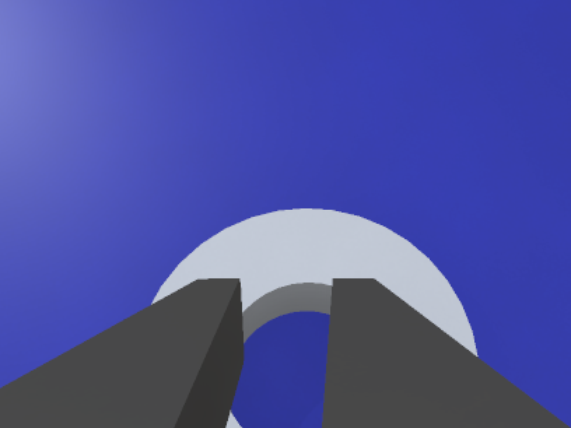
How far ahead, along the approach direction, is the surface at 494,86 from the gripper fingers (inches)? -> Looks like 3 in.
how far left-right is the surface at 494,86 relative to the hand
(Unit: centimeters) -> Roughly 5 cm right for the surface at 494,86.
